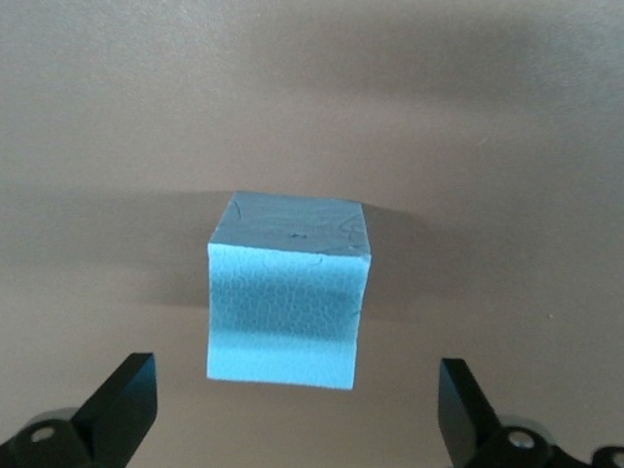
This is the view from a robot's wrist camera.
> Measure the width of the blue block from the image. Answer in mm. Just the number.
53
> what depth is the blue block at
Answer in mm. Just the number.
164
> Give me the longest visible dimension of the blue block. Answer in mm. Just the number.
77
